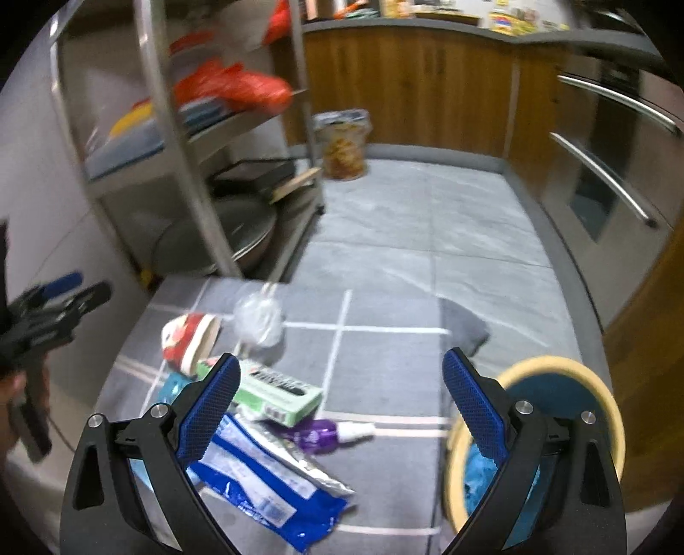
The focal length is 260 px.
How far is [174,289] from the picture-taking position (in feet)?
1.385

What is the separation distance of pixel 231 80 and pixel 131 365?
20.77 inches

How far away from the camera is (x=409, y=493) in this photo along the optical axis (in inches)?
7.60

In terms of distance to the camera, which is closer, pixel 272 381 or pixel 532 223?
pixel 272 381

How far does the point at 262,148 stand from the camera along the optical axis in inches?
44.30

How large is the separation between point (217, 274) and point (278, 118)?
1.161 metres

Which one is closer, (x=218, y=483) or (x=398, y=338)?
(x=218, y=483)

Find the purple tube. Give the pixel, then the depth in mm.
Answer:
(326, 433), 227 mm

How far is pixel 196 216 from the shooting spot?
1.134 feet

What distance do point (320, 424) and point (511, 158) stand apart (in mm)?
1393

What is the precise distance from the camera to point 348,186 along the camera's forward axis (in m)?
1.119

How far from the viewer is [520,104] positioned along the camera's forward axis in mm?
790

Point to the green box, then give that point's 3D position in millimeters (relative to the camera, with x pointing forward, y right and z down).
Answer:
(278, 391), at (242, -64, 109)

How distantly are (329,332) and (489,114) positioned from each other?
1.318 meters

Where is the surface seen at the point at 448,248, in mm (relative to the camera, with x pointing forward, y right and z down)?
(788, 336, -109)

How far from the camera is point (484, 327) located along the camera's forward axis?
402mm

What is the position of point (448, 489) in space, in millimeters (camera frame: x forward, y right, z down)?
(169, 96, 188)

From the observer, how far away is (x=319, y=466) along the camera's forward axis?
0.194 metres

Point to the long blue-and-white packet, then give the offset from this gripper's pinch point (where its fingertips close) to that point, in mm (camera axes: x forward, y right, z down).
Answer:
[265,482], offset (55, -73, 150)

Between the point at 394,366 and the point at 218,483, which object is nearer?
the point at 218,483
